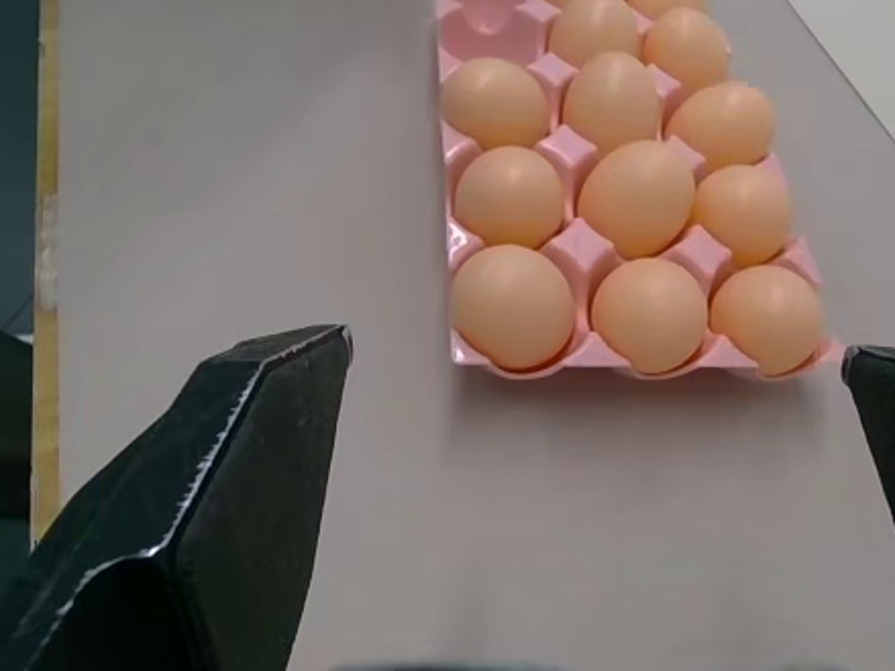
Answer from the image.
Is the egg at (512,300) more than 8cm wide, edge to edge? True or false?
false
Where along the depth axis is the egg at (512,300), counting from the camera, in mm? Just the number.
254
